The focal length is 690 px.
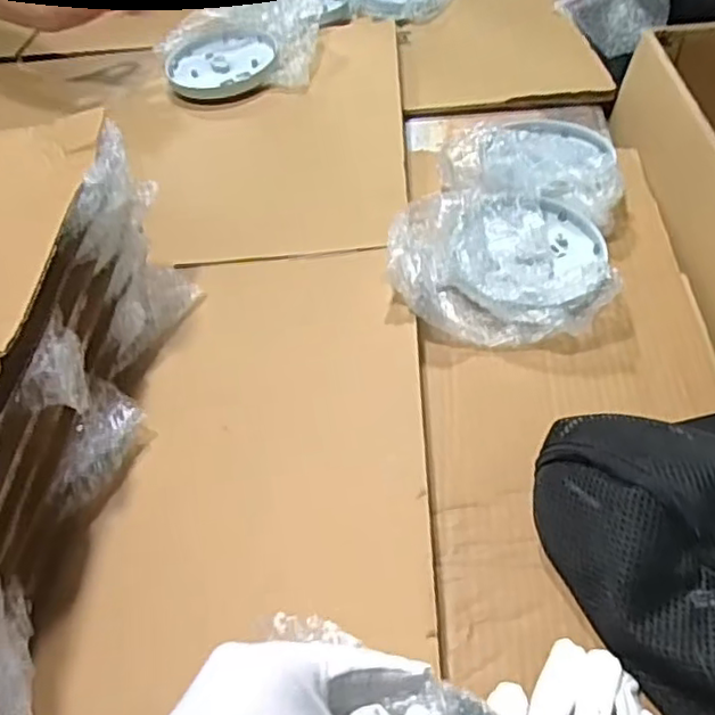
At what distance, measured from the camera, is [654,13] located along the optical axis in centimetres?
88.6

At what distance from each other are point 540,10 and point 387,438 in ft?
2.388

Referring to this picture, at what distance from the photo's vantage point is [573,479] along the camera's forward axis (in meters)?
0.424

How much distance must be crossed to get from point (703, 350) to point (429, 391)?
0.217 m

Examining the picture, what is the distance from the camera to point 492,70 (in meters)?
0.842

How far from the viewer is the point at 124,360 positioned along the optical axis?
0.517m

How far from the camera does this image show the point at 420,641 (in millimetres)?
385

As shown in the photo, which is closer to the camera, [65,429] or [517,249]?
[65,429]

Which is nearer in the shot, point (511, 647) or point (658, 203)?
point (511, 647)

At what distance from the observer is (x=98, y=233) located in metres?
0.481

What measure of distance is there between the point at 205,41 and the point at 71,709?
74.1 cm

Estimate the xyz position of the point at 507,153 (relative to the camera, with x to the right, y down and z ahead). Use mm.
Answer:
(139, -190, 644)

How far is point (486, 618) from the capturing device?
41.5 cm

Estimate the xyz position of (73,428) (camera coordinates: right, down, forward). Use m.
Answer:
(-0.183, 0.046, 0.447)

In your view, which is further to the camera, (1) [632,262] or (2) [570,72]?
(2) [570,72]

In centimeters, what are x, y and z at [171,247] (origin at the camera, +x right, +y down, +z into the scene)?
(-16.9, -10.0, 62.9)

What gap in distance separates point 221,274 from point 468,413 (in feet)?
0.833

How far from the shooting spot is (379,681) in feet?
0.999

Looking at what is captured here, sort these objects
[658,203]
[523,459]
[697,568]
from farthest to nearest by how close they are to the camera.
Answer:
[658,203] → [523,459] → [697,568]

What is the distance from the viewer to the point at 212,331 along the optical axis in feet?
1.857

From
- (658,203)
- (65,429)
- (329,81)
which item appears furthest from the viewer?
(329,81)

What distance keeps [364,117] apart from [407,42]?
0.240 metres

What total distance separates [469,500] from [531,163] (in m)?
0.339
